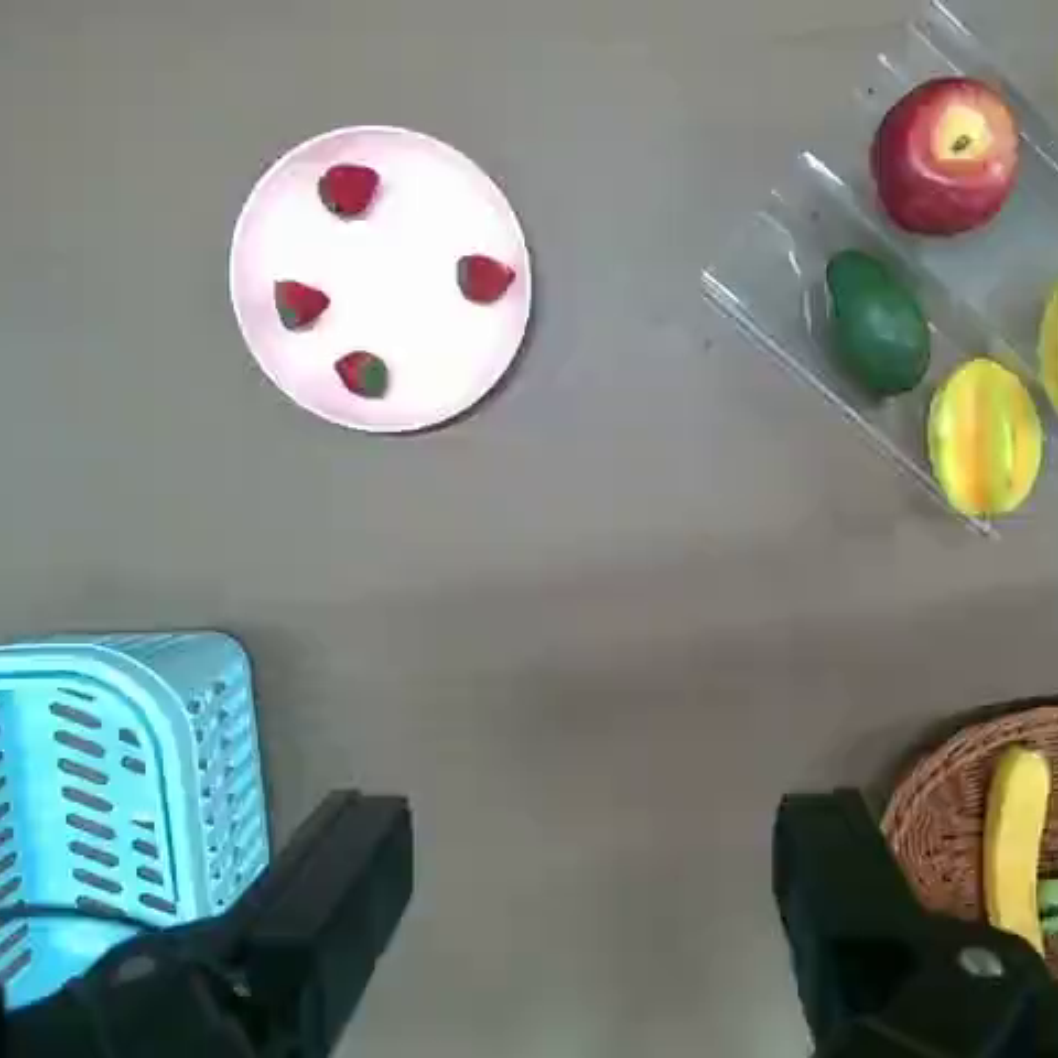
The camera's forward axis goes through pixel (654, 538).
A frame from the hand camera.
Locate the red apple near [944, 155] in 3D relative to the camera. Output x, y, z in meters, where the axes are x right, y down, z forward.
(0.151, -0.200, 0.443)

